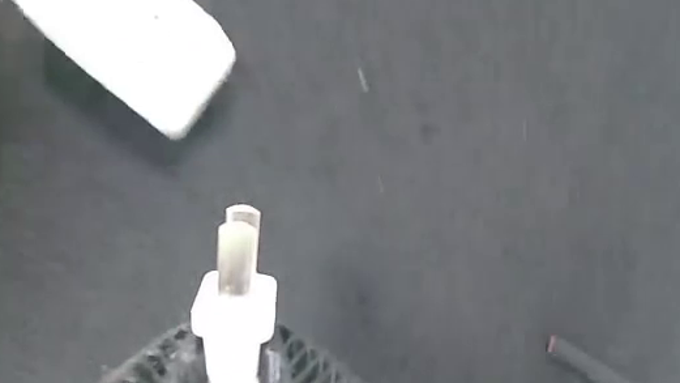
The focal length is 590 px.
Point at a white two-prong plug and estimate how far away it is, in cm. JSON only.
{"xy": [235, 306], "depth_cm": 11.5}
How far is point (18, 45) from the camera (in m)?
0.165
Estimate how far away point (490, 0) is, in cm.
18.5
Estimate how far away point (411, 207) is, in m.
0.187
